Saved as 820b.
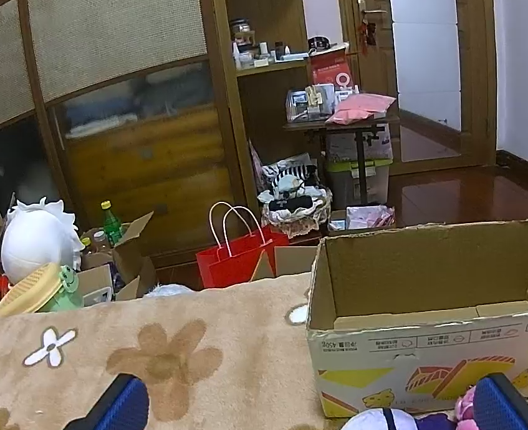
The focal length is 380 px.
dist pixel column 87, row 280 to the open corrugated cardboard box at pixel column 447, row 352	91.1 centimetres
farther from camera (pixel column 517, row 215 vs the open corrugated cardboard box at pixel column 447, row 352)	Pixel column 517, row 215
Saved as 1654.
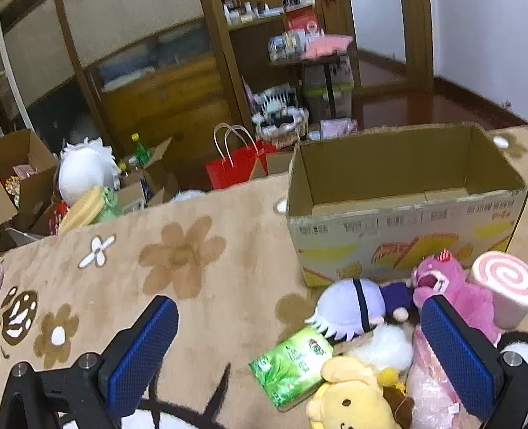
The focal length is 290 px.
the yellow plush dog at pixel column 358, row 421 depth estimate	16.5 centimetres
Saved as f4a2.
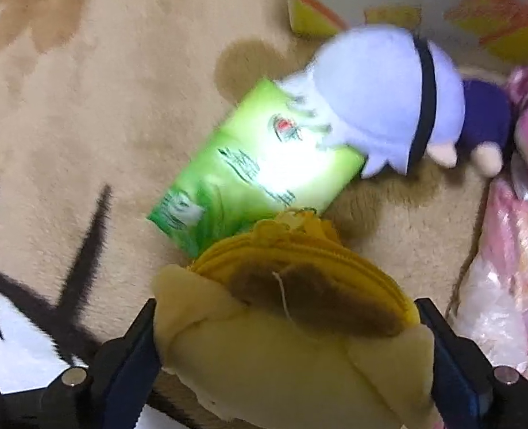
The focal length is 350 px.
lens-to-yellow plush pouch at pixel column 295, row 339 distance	8.7 centimetres
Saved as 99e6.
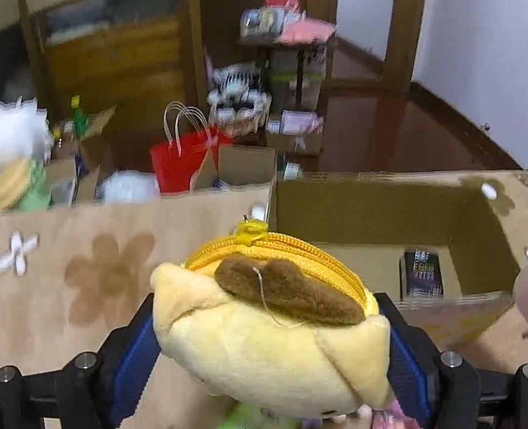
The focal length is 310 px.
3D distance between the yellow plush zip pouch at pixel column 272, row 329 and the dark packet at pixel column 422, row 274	28.8 centimetres
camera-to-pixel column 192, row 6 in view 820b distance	116.5 centimetres
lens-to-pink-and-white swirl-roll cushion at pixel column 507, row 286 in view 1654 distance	18.7 centimetres
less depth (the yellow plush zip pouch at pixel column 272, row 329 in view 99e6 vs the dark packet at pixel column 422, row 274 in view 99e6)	The yellow plush zip pouch
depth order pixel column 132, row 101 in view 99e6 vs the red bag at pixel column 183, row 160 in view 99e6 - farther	Pixel column 132, row 101 in view 99e6
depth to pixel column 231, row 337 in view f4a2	8.8 centimetres
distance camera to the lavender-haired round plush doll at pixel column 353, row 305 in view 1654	23.8 centimetres
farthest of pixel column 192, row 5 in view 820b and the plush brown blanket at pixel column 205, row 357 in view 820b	Pixel column 192, row 5 in view 820b
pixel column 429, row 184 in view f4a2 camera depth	15.8 centimetres
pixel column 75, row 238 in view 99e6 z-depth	38.7 centimetres
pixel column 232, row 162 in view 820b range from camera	138.9 centimetres
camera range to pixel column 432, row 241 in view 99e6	35.6 centimetres
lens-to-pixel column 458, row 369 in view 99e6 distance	6.1 centimetres
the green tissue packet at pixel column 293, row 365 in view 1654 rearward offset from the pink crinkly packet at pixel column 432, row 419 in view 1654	7.4 centimetres
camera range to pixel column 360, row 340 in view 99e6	8.1 centimetres
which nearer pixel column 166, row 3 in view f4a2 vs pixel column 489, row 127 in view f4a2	Pixel column 489, row 127 in view f4a2
